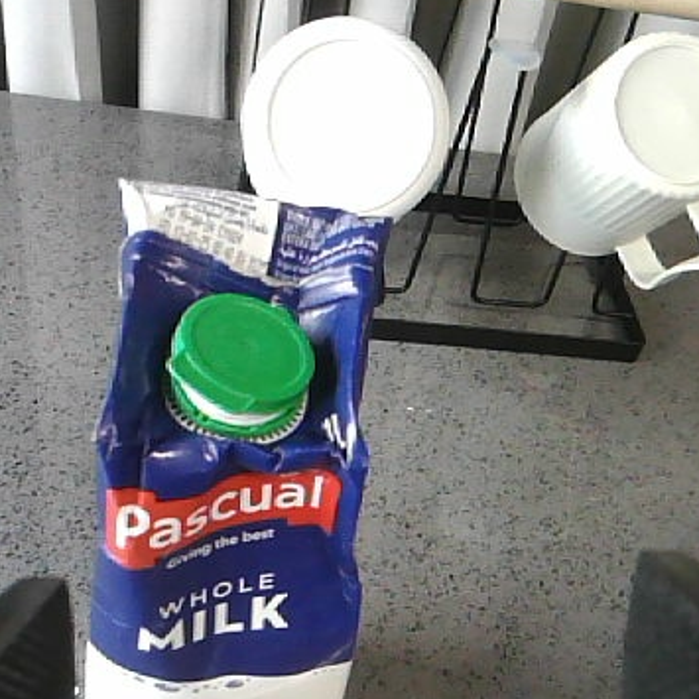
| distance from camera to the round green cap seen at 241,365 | 20.1 cm |
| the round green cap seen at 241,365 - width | 2.9 cm |
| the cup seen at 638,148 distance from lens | 41.4 cm |
